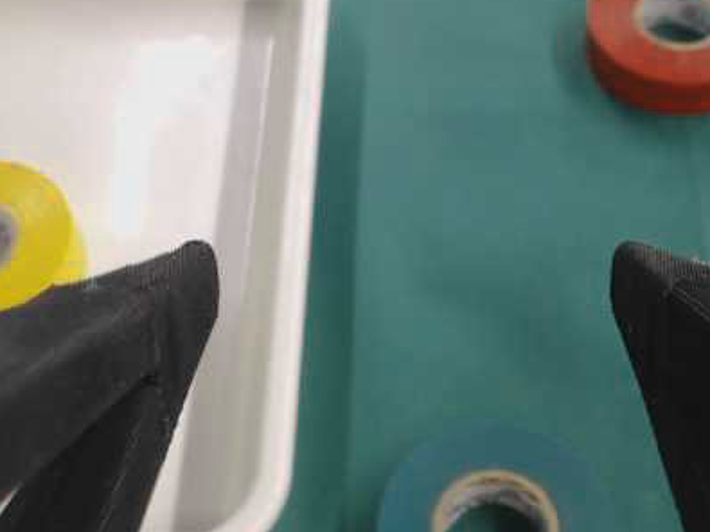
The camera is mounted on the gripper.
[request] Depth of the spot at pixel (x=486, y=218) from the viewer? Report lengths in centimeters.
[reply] around 43.2 centimeters
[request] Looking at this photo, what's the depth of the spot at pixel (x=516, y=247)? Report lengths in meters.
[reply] around 0.424 meters
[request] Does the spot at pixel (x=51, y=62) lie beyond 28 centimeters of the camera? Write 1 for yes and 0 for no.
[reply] 1
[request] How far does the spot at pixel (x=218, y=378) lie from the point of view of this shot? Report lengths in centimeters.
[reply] around 39.8 centimeters
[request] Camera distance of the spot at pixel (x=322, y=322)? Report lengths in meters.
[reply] around 0.410 meters
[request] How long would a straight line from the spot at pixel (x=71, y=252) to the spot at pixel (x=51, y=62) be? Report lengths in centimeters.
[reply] around 11.8 centimeters
